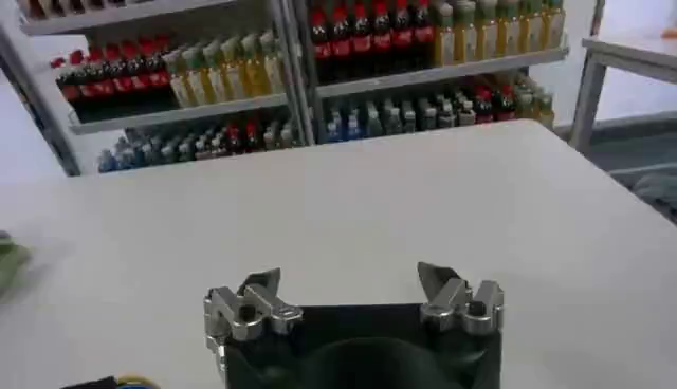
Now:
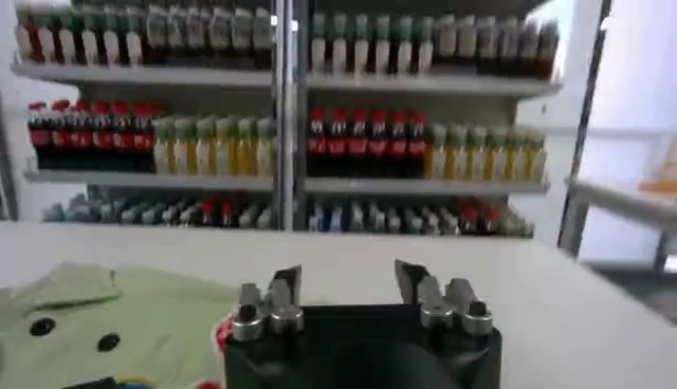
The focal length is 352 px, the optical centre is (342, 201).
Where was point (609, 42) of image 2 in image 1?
out of view
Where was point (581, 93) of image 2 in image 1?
out of view
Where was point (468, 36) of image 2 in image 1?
out of view
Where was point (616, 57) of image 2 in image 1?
out of view
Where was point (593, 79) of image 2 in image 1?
out of view
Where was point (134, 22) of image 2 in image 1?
out of view
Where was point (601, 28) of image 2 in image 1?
out of view
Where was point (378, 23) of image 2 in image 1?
out of view
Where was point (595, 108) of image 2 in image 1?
out of view
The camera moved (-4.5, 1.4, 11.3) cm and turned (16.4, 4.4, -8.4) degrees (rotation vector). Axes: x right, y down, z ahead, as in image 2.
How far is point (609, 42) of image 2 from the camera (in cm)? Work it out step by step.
Same point in image 1: out of view, so can't triangulate
Estimated depth ~ 167.7 cm
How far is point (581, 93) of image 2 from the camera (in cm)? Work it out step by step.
Same point in image 1: out of view, so can't triangulate
Estimated depth ~ 169.9 cm
